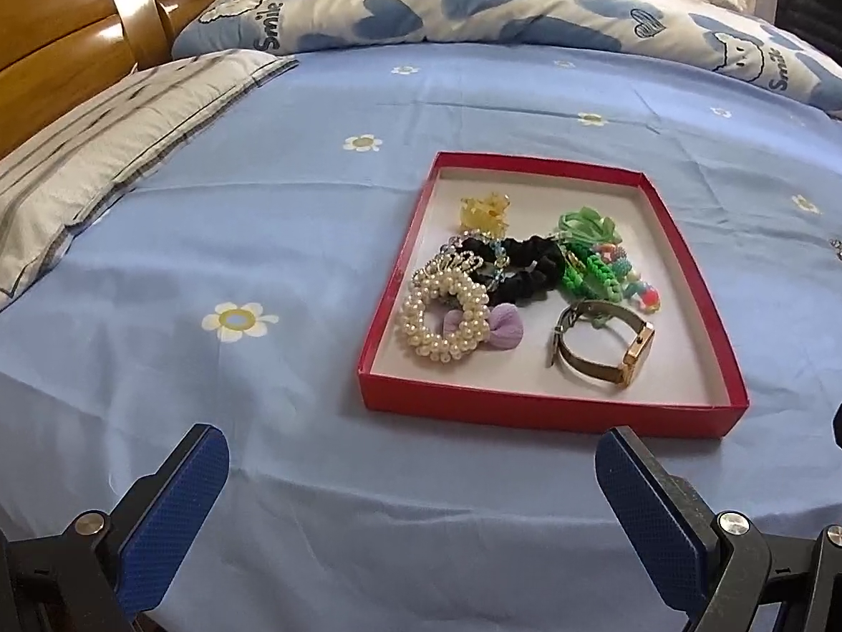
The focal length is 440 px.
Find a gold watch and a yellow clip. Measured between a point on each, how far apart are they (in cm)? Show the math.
Gold watch: pixel (616, 343), depth ≈ 25.7 cm
Yellow clip: pixel (487, 211), depth ≈ 33.4 cm
Gap in the image plane ≈ 12.0 cm
Depth gap = 33.4 − 25.7 = 7.7 cm
Total distance = √(gap in the image plane² + depth gap²) = √(12.0² + 7.7²) = 14.3 cm
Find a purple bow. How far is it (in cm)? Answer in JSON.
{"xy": [494, 327], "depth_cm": 25.4}
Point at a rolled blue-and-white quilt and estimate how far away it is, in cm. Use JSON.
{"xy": [505, 6], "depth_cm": 79.5}
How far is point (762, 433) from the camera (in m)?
0.19
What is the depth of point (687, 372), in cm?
23.6
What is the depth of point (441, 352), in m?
0.24
